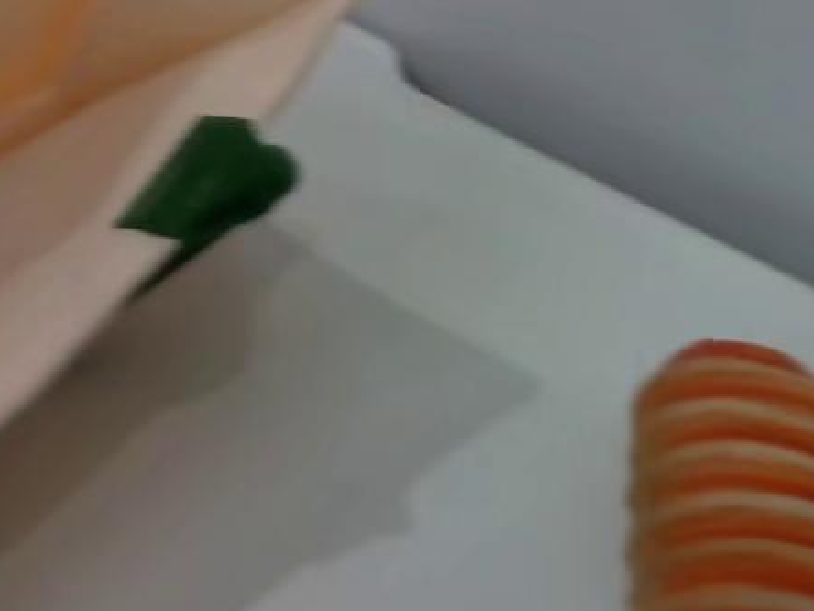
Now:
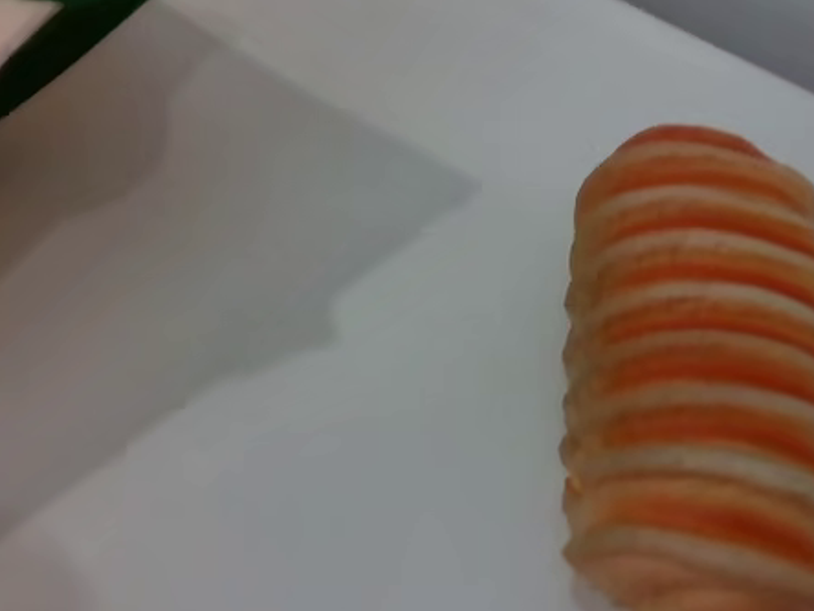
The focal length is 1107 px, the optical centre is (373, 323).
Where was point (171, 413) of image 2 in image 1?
[255, 596]
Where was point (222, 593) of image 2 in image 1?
out of view
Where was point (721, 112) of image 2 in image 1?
[764, 322]
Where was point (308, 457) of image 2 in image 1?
out of view
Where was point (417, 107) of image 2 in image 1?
[482, 310]
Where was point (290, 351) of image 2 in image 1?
[366, 538]
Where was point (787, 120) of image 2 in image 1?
out of view
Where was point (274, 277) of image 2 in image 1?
[351, 467]
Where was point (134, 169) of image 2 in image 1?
[225, 363]
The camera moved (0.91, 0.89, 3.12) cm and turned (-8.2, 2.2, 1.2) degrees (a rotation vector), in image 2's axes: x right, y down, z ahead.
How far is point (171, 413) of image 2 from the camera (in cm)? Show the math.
Match in image 1: (255, 596)
Lens distortion: small
Corrected for the turn = (255, 596) rotated by (8.2, -2.2, -1.2) degrees = (219, 436)
Shift in x = 219 - 171 = 48 px
Pixels from centre = 219 - 373 = -154 px
Depth = (focal length * move right - pixels from centre * move ahead) / shift = (1107 * 0.91 - (-154) * 3.12) / 48 = (1007.37 - (-480.48)) / 48 = 1487.85 / 48 = 31.0 cm
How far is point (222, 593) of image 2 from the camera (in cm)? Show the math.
Match in image 1: out of view, so can't triangulate
Depth: about 27.6 cm
